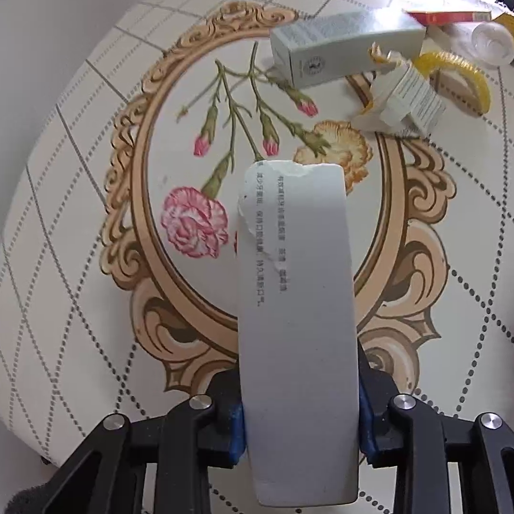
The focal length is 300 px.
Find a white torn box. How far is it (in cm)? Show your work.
Position in the image: (296, 328)
Opposite edges: (238, 335), (356, 331)
Apparent size = sqrt((356 - 238)^2 + (335 - 331)^2) = 118 px
Real size ≈ 3.4 cm
Distance from the camera = focal length * real size / apparent size = 300 * 3.4 / 118 = 8.6 cm
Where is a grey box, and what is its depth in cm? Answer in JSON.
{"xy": [346, 47], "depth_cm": 14.7}
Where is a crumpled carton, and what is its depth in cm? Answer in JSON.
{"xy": [409, 100], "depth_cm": 14.7}
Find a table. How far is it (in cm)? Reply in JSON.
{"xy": [59, 241], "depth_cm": 15.3}
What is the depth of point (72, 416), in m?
0.128
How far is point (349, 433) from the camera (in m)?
0.077
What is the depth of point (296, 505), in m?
0.073
